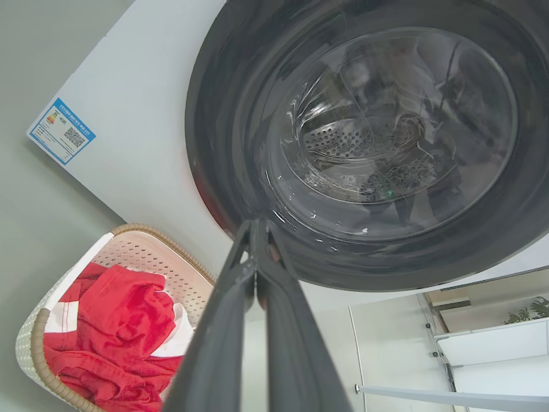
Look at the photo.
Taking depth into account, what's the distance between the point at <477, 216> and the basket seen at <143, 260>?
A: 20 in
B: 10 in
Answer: A: 20 in
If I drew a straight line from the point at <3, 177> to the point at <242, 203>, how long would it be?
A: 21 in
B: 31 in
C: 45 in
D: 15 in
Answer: D: 15 in
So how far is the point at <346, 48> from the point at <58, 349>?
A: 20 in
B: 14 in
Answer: A: 20 in
